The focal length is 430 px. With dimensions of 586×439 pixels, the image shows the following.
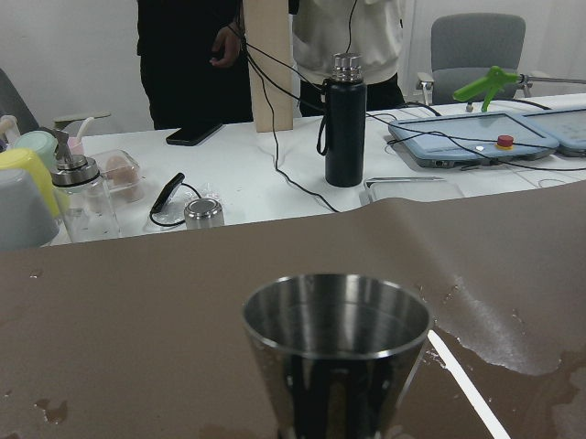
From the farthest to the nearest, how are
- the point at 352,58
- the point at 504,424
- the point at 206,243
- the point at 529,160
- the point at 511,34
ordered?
the point at 511,34, the point at 529,160, the point at 352,58, the point at 206,243, the point at 504,424

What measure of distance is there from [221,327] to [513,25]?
224.6 cm

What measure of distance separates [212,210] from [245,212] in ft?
0.337

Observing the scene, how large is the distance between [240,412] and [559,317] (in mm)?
265

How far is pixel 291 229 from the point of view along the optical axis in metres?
0.474

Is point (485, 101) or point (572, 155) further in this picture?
point (485, 101)

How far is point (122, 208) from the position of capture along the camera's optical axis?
74.3 cm

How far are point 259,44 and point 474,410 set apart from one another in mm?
877

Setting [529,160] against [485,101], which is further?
[485,101]

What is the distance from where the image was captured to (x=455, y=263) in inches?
16.17

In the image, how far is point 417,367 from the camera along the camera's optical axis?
309mm

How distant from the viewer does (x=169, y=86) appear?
1.294 m

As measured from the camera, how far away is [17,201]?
1.568 feet

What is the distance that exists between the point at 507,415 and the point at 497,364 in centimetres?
4.2

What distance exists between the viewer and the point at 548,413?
0.897 ft

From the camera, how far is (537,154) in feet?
2.778

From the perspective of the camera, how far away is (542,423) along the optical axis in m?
0.268

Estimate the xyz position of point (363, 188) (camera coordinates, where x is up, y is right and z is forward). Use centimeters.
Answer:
(6.1, 12.7, 77.9)

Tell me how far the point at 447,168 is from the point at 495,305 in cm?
52.4

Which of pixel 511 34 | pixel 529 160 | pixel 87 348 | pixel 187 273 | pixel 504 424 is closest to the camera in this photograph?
pixel 504 424

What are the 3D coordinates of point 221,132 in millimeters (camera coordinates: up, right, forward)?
(225, -181, 1067)

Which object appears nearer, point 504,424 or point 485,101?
point 504,424

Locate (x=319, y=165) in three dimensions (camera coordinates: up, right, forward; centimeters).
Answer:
(11.5, 5.3, 87.3)
